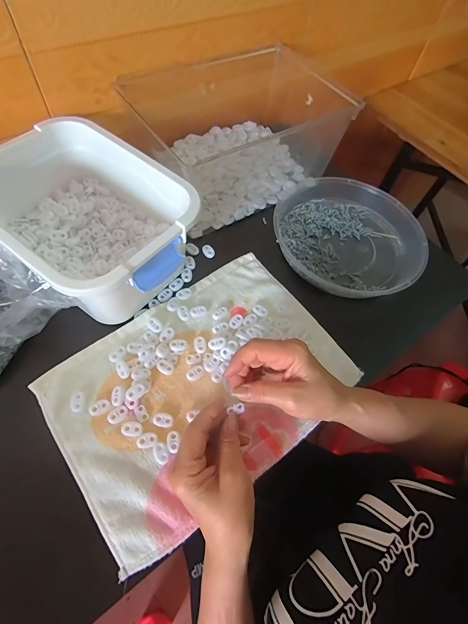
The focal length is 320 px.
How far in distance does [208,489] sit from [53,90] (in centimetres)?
49.8

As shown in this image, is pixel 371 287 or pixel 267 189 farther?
pixel 267 189

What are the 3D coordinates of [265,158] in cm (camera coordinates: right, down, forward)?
(5.7, -28.0, 58.4)

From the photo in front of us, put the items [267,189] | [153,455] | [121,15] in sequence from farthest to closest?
[267,189], [121,15], [153,455]

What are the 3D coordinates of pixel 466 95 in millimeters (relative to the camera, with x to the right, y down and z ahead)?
(621, -577, 856)

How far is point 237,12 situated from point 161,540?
27.14 inches

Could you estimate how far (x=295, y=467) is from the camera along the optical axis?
1.619 feet

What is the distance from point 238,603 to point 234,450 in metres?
0.12

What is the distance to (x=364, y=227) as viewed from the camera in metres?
0.55

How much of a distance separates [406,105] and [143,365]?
0.91 metres

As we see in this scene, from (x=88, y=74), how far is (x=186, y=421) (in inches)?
17.95

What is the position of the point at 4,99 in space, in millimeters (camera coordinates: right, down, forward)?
(-273, -253, 382)

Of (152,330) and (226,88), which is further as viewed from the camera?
(226,88)

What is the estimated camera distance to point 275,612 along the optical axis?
273 millimetres

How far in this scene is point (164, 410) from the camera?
36.3 centimetres

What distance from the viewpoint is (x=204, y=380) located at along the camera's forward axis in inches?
15.18

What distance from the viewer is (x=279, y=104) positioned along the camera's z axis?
2.222 ft

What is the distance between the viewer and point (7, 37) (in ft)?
1.13

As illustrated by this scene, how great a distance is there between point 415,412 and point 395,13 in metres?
0.91

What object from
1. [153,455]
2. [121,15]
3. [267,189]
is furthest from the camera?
[267,189]

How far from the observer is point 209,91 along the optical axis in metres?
0.52

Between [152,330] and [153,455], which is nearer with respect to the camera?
[153,455]

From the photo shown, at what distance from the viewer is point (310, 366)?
30.8 centimetres
